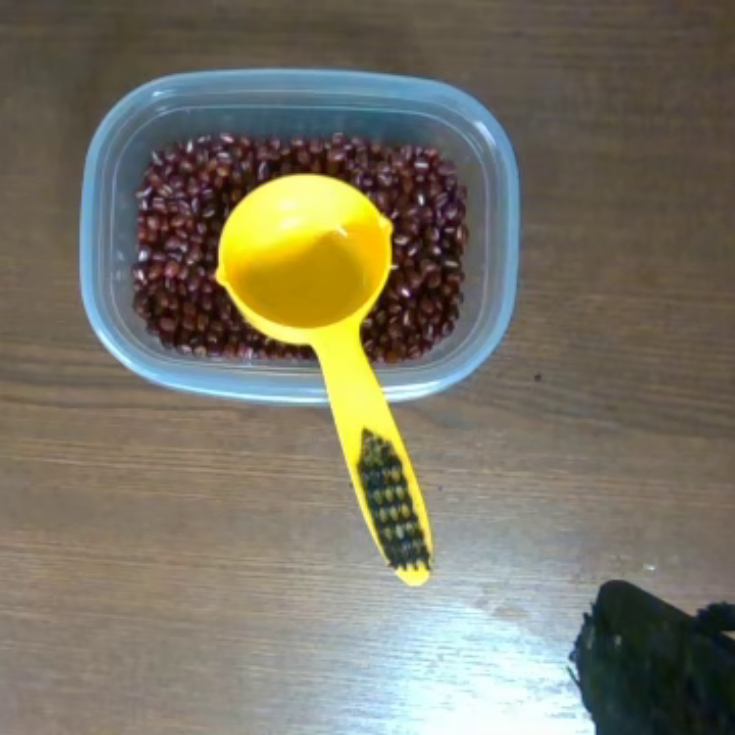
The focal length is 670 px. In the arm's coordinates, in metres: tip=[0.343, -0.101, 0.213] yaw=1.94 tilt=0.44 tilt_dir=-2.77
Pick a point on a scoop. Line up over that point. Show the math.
Scoop: pixel (307, 256)
Spot straight below the gripper: (277, 445)
Offset right in the picture ≈ 0.012 m
Offset up in the picture ≈ 0.080 m
Picture right, in the arm's axes = (cos(yaw), sin(yaw)) = (cos(1.94), sin(1.94)) = (-0.361, 0.933)
Picture up, in the arm's axes = (-sin(yaw), cos(yaw)) = (-0.933, -0.361)
Move = offset right · picture right + offset up · picture up = 0.012 · (-0.361, 0.933) + 0.080 · (-0.933, -0.361) = (-0.079, -0.018) m
Goal = tip + move = (0.343, -0.101) + (-0.079, -0.018) = (0.264, -0.119) m
Length of the move = √((-0.079)² + (-0.018)²) = 0.081 m
Lined up before the move (within 0.02 m)? 0.081 ≥ 0.02, so no
